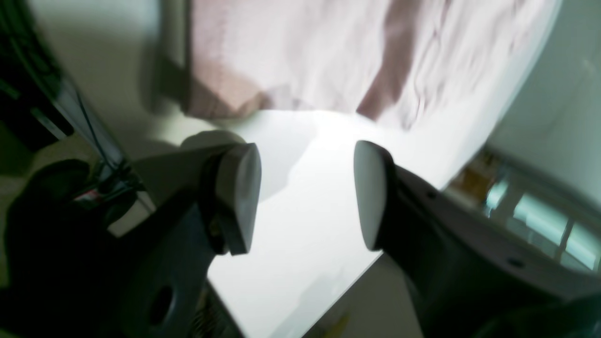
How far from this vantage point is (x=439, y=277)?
0.064 m

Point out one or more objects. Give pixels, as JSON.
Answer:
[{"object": "T-shirt", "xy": [305, 56]}]
